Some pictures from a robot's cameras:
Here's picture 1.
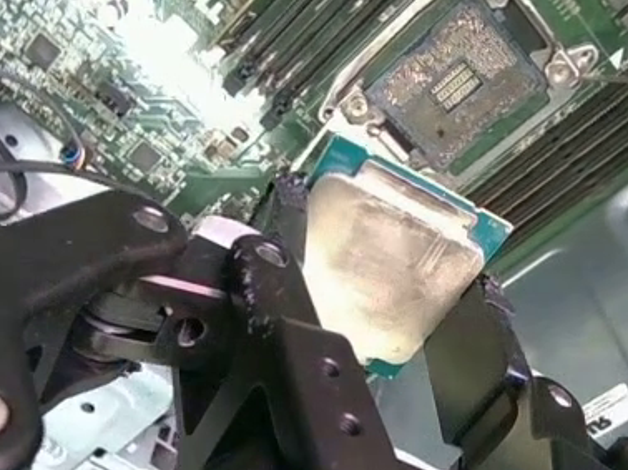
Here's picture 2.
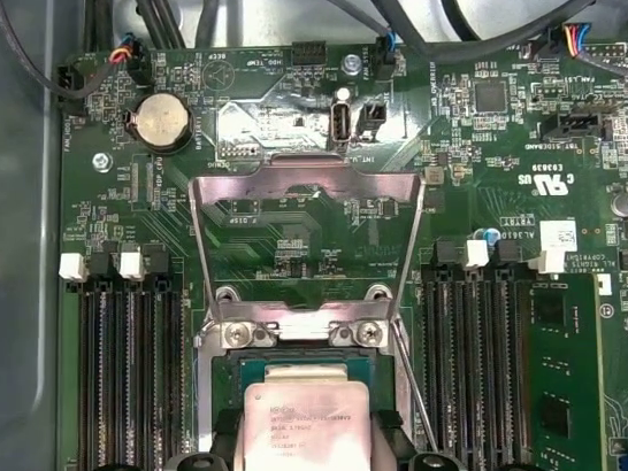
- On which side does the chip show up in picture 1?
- right
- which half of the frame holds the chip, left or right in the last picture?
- right
